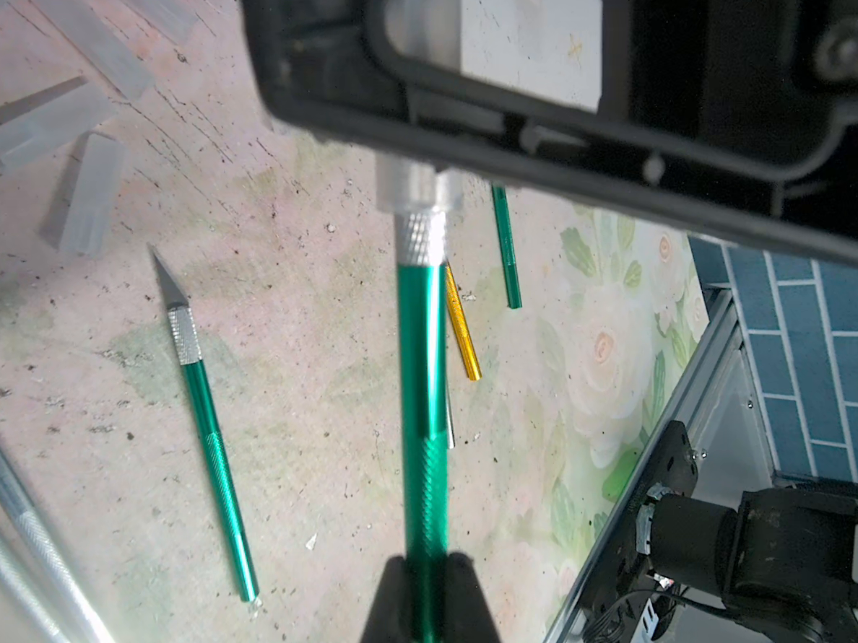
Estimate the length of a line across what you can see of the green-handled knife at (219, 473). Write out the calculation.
Physical size ~ 12.8 cm
Opposite edges: (168, 269), (251, 602)
Size in the image = sqrt((251 - 168)**2 + (602 - 269)**2) = 343 px
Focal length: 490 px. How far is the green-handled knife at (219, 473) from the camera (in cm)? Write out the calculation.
Distance = focal length * physical size / size in the image = 490 * 12.8 / 343 = 18.3 cm
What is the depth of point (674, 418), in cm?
46.9
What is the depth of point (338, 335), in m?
0.231
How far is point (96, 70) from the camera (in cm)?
17.1
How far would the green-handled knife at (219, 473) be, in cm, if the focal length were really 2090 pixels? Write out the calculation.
Distance = focal length * physical size / size in the image = 2090 * 12.8 / 343 = 78.0 cm
